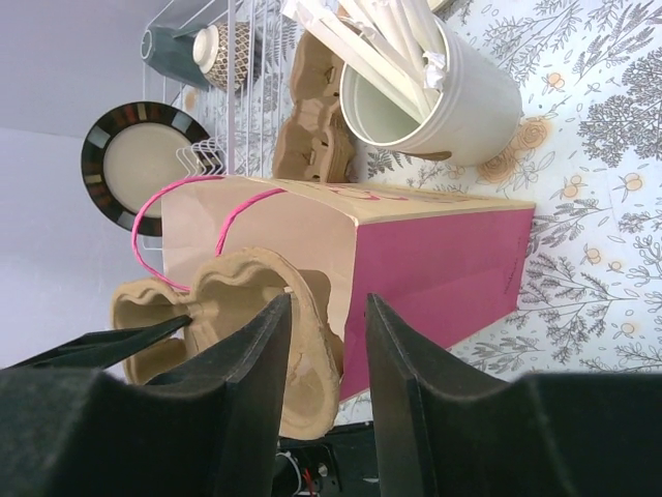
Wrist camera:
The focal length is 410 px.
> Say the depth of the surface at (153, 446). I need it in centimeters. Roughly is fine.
About 4 centimeters.
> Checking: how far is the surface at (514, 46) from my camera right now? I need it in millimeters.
399 millimeters or so.
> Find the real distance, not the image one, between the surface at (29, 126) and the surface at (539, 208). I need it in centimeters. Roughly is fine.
That's roughly 98 centimeters.
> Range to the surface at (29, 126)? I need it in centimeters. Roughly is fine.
About 85 centimeters.
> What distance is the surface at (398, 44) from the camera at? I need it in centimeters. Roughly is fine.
I'd say 31 centimeters.
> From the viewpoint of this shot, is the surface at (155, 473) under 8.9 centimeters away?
yes
